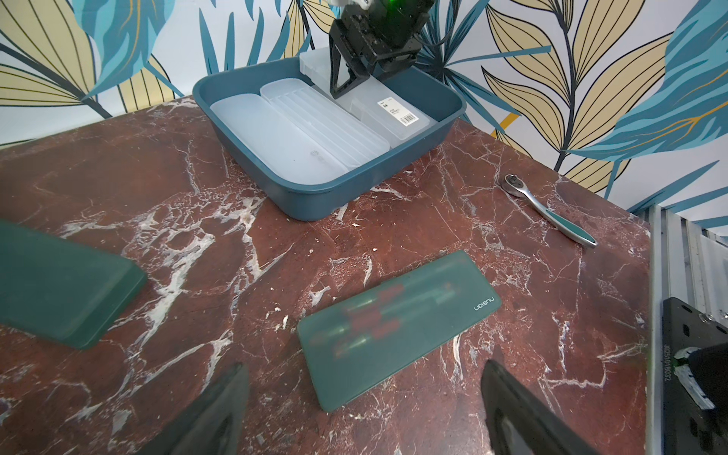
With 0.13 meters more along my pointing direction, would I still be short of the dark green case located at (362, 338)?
nope
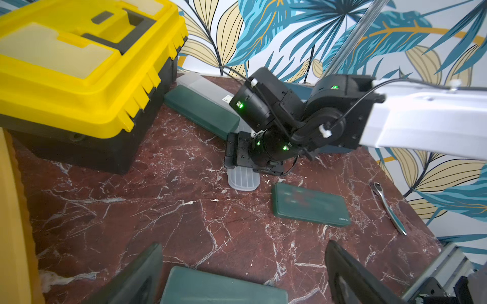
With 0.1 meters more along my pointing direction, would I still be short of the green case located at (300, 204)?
yep
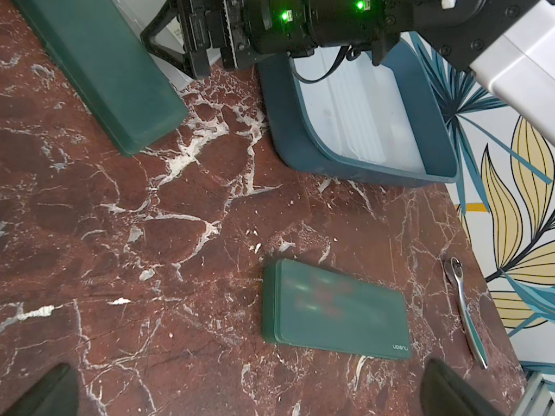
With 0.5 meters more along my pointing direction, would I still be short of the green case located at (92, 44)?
nope
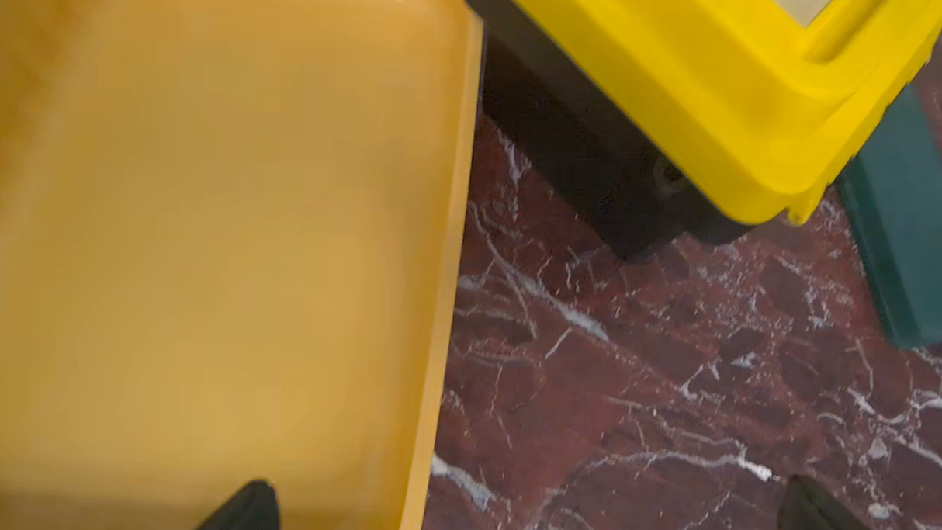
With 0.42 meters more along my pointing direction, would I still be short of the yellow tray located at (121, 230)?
nope
